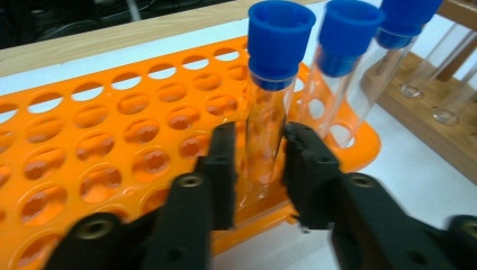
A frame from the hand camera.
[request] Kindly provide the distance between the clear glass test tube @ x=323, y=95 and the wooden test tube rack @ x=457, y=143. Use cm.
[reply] 14.3 cm.
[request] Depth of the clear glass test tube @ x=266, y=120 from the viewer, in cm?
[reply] 8.0 cm.
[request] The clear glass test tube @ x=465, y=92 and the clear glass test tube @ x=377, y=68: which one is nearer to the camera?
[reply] The clear glass test tube @ x=377, y=68.
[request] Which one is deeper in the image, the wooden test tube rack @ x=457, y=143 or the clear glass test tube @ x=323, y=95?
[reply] The wooden test tube rack.
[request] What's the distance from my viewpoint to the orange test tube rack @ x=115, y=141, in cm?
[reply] 12.2 cm.
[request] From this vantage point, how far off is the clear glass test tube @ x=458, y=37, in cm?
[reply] 15.5 cm.
